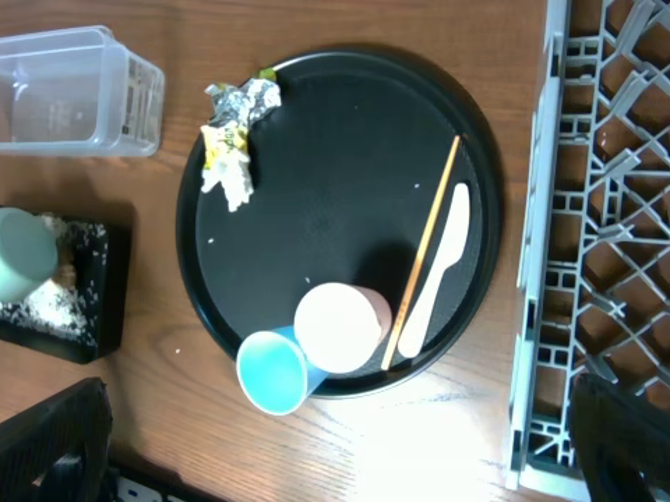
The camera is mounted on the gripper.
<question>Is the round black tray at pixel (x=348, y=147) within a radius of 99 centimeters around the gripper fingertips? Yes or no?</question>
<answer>Yes</answer>
